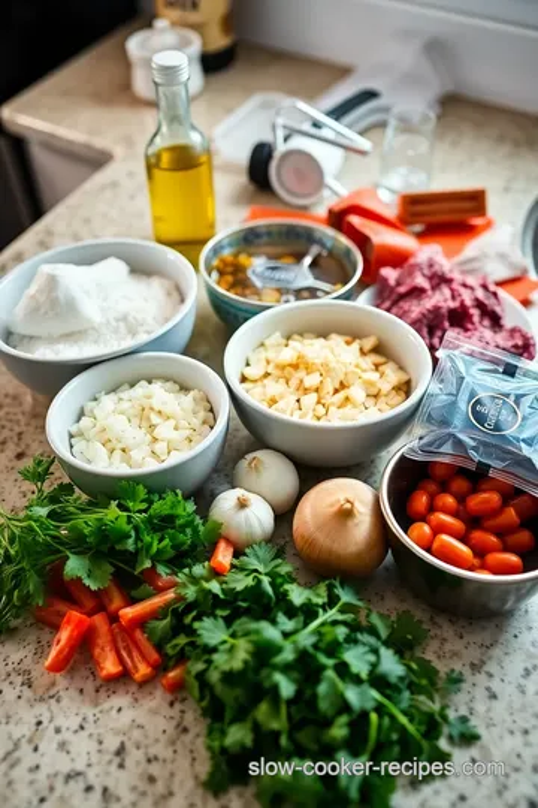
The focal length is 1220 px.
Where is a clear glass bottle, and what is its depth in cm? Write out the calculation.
Position in the image: (178, 163)
Endpoints: (168, 51), (195, 265)
Size in pixels = sqrt((195 - 168)^2 + (265 - 51)^2) = 216 px
True size ≈ 18.7 cm
Distance from the camera = focal length * true size / size in pixels = 1220 * 18.7 / 216 = 105.6 cm
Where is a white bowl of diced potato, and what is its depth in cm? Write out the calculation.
Position in the image: (305, 370)
Endpoints: (226, 377), (428, 383)
Size in pixels = sqrt((428 - 226)^2 + (383 - 377)^2) = 202 px
True size ≈ 15.5 cm
Distance from the camera = focal length * true size / size in pixels = 1220 * 15.5 / 202 = 93.6 cm
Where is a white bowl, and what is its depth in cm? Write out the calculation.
Position in the image: (328, 434)
Endpoints: (230, 389), (431, 373)
Size in pixels = sqrt((431 - 230)^2 + (389 - 373)^2) = 202 px
True size ≈ 15.2 cm
Distance from the camera = focal length * true size / size in pixels = 1220 * 15.2 / 202 = 91.8 cm
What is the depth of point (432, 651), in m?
0.838
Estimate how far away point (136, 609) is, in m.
0.841
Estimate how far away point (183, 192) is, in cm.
107.1
